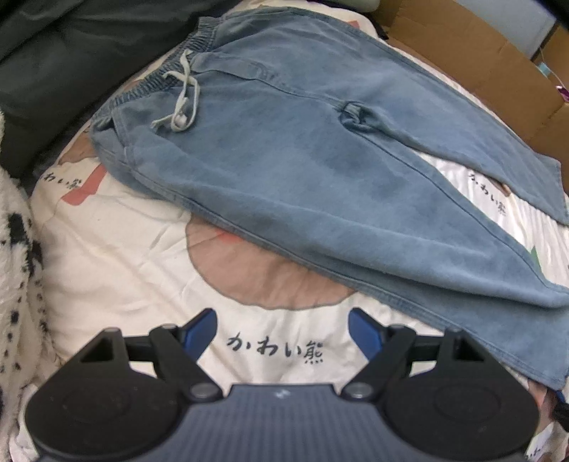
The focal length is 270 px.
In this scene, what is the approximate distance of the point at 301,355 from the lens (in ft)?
0.833

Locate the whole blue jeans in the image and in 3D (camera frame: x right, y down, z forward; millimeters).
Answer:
(302,170), at (25, -93, 310)

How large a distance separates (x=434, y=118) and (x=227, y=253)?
17.28 inches

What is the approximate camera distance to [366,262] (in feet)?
0.892

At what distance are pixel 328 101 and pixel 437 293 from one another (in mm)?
309

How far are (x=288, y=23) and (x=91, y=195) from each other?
0.468 metres

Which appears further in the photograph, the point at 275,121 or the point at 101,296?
the point at 275,121

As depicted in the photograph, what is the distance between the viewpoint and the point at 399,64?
1.355 feet

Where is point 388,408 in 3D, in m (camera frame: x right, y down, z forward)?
(0.025, 0.038, 0.050)

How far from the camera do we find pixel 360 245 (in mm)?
279

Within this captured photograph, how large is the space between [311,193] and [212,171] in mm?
121

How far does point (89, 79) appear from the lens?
0.928ft

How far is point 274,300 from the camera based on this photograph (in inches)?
10.44

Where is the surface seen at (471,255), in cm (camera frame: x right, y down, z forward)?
(27.0, 1.2, 30.3)

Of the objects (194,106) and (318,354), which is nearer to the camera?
(318,354)

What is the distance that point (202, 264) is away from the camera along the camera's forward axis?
0.877 feet

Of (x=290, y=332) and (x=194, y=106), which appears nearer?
(x=290, y=332)

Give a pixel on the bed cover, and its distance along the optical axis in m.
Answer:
(117, 248), 0.256 m

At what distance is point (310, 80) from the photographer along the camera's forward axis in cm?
35.6
